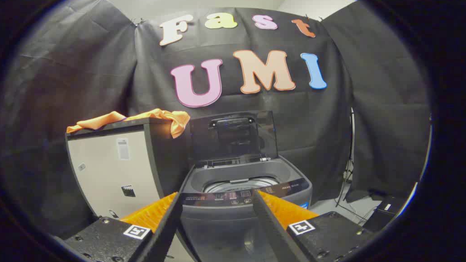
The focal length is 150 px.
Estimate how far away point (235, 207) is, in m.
0.29
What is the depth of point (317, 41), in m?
0.80
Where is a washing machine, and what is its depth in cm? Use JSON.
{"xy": [240, 166], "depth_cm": 57.0}
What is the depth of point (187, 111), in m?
0.87
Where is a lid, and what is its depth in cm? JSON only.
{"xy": [232, 136], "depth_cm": 60.7}
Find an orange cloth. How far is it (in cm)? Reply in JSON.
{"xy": [180, 118], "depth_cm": 49.1}
